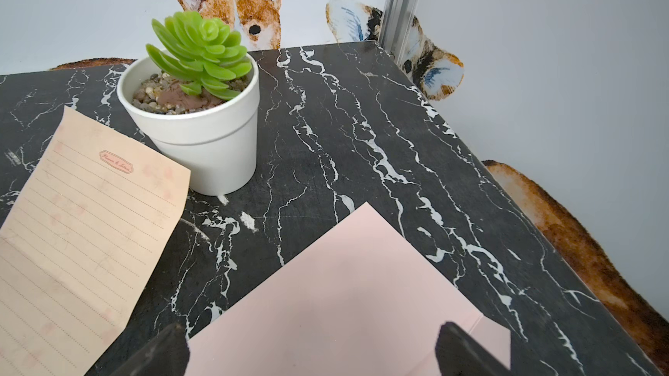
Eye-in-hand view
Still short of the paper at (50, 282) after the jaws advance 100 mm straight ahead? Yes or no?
No.
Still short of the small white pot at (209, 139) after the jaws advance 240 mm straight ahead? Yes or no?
No.
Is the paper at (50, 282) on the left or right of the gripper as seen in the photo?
Left.
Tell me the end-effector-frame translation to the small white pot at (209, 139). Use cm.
Left 6.8 cm, then up 3.9 cm, then forward 10.0 cm.
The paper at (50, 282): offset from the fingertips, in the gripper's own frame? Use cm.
Left 17.9 cm, then down 4.4 cm, then forward 6.6 cm.
